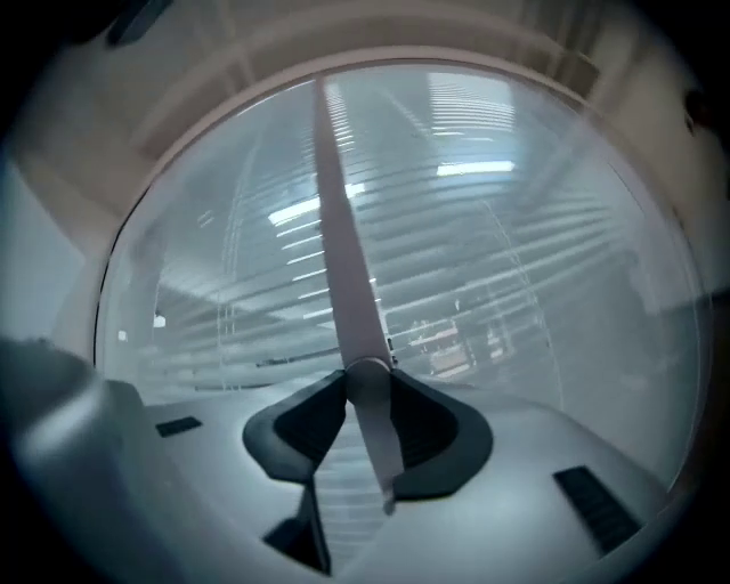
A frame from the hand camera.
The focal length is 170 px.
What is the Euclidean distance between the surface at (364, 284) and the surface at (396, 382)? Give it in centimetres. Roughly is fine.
My estimate is 7 centimeters.

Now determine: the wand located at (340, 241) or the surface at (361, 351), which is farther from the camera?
The farther one is the wand located at (340, 241).

